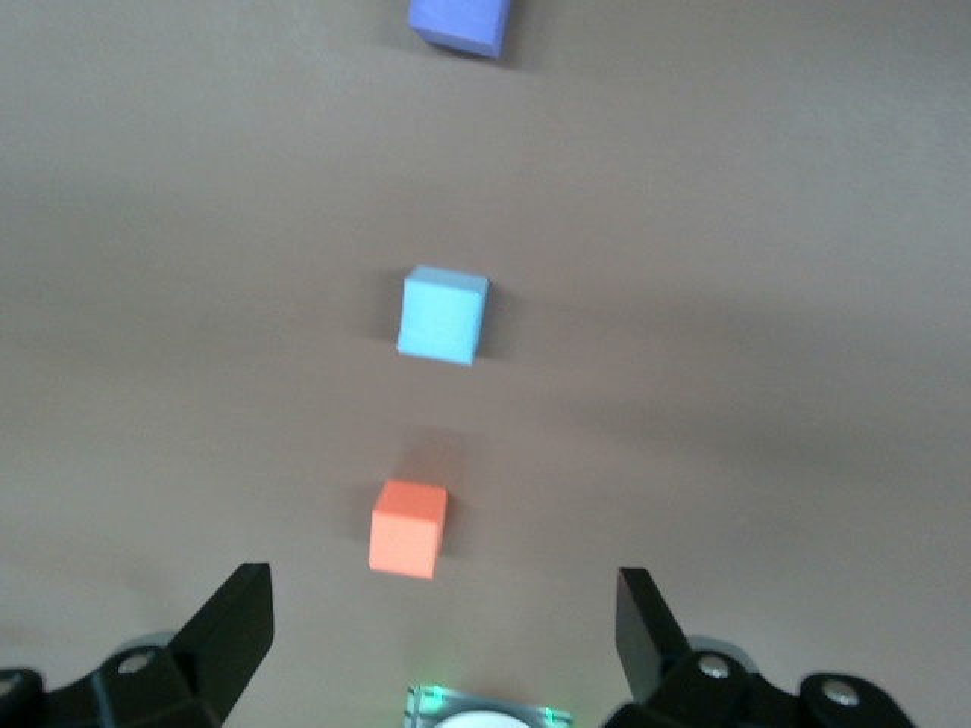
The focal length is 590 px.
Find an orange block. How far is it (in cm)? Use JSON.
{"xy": [410, 508], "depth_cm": 55.3}
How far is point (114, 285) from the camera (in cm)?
53.6
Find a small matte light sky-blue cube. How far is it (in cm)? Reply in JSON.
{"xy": [443, 304], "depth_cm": 45.9}
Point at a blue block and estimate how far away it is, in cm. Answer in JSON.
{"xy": [471, 26], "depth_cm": 39.4}
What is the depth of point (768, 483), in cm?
56.1
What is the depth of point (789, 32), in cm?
43.2
